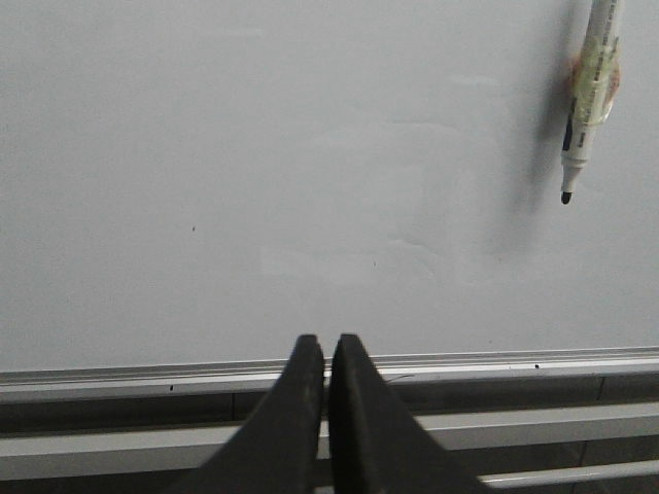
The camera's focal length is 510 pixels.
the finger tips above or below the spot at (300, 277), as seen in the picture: Below
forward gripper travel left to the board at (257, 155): 7 in
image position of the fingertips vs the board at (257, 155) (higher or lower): Lower
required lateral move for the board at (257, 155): Left
